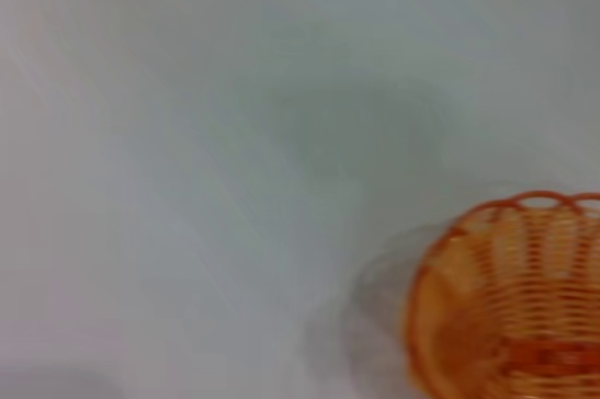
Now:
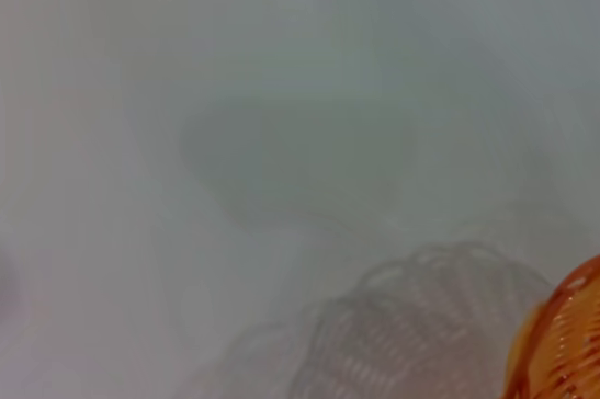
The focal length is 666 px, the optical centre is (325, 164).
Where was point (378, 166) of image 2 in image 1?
[439, 26]
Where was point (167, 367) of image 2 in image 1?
[352, 172]
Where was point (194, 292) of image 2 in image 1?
[351, 131]
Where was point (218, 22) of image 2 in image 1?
out of view
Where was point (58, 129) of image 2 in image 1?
[241, 64]
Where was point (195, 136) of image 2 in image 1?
[317, 44]
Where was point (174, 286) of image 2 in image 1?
[339, 130]
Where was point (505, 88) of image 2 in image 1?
out of view
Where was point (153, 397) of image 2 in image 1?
[350, 188]
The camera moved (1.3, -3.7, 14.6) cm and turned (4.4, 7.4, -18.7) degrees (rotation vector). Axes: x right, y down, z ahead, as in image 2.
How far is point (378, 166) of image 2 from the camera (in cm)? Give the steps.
Match in image 1: (439, 26)
Lens distortion: small
Corrected for the turn = (439, 26) rotated by (-4.4, -7.4, 18.7) degrees = (381, 108)
Disparity in y = 108 − 166 = -58 px
Pixels from centre = 108 − 164 = -56 px
Depth = (focal length × move down − pixels from centre × move ahead) ÷ disparity = (666 × (-3.7) − (-56) × 14.6) ÷ (-58) = (-2464.2 − (-817.6)) ÷ (-58) = -1646.6 ÷ (-58) = 28.4 cm
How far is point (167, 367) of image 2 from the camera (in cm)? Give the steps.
Match in image 1: (352, 172)
Lens distortion: small
Corrected for the turn = (352, 172) rotated by (-4.4, -7.4, 18.7) degrees = (255, 217)
Disparity in y = 217 − 367 = -150 px
Pixels from centre = 217 − 164 = 53 px
Depth = (focal length × move down − pixels from centre × move ahead) ÷ disparity = (666 × (-3.7) − 53 × 14.6) ÷ (-150) = (-2464.2 − 773.8) ÷ (-150) = -3238 ÷ (-150) = 21.6 cm
